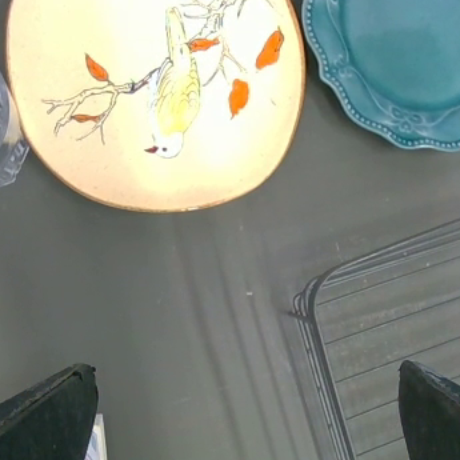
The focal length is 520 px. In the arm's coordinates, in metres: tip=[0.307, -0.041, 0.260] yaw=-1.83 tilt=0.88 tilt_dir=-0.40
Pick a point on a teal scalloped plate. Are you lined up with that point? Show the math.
Teal scalloped plate: at (431, 67)
Spot straight below the gripper: (191, 333)
Offset right in the picture: about 0.184 m
Offset up in the picture: about 0.206 m
Picture right, in the arm's axes = (cos(yaw), sin(yaw)) = (cos(-1.83), sin(-1.83)) = (-0.256, -0.967)
Picture up, in the arm's axes = (-sin(yaw), cos(yaw)) = (0.967, -0.256)
Move = offset right * picture right + offset up * picture up = 0.184 * (-0.256, -0.967) + 0.206 * (0.967, -0.256) = (0.152, -0.231) m
Goal = tip + move = (0.307, -0.041) + (0.152, -0.231) = (0.459, -0.272) m
Length of the move = sqrt(0.152^2 + (-0.231)^2) = 0.277 m
Lined up (within 0.02 m)? 0.277 >= 0.02, so no
